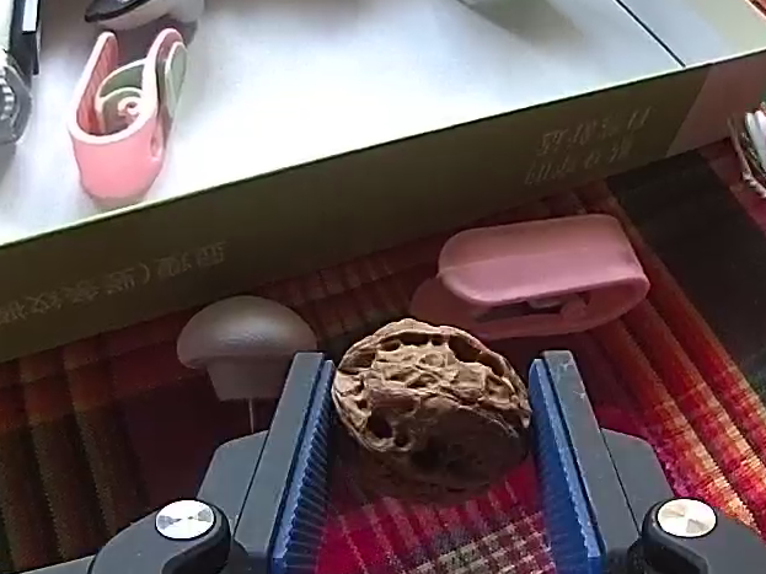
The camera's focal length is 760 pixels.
Input: To have a horizontal scan of the image reach the clip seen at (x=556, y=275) only after the wrinkled brown walnut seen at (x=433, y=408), should it begin at the left or right edge?
Output: left
Input: Should a gripper that must stay clear of the wrinkled brown walnut avoid moving left from the clip, as seen by the camera?
Output: yes
